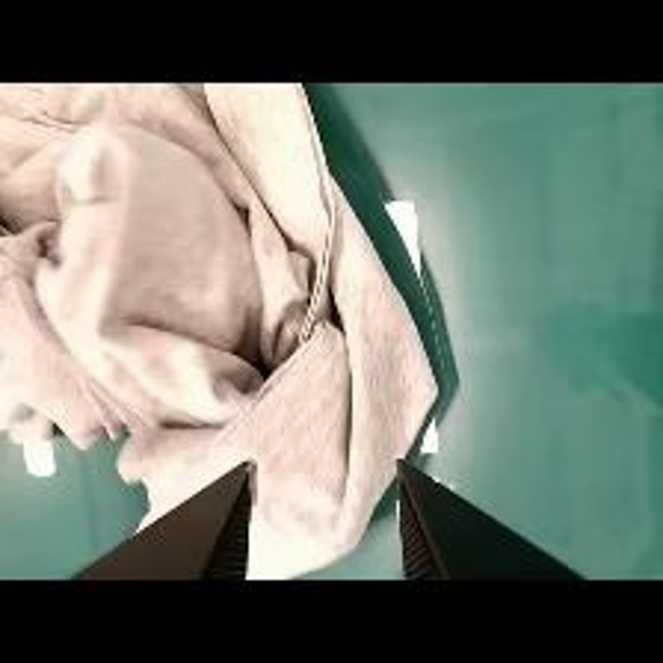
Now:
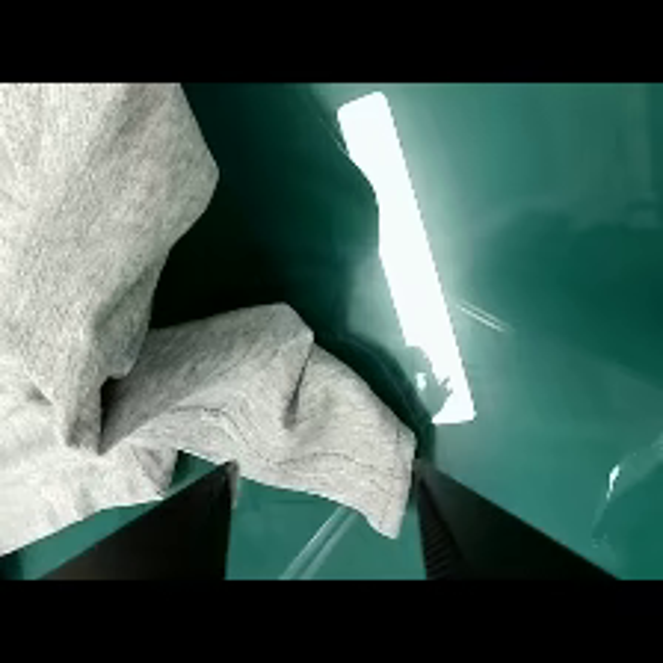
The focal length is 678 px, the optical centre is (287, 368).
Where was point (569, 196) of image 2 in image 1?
out of view
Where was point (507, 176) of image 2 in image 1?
out of view
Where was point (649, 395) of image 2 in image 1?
out of view
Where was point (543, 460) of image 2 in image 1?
out of view
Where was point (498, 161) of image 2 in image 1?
out of view
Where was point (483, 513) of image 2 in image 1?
on the gripper
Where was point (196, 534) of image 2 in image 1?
on the gripper
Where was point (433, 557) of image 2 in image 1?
on the gripper
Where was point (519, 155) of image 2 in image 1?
out of view
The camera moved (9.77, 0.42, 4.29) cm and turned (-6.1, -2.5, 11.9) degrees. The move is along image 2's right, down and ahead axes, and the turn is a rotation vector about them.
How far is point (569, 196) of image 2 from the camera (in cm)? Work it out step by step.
In image 1: out of view, so can't triangulate
Depth ≈ 20.2 cm
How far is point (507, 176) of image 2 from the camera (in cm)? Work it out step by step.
In image 1: out of view, so can't triangulate
Depth ≈ 20.7 cm
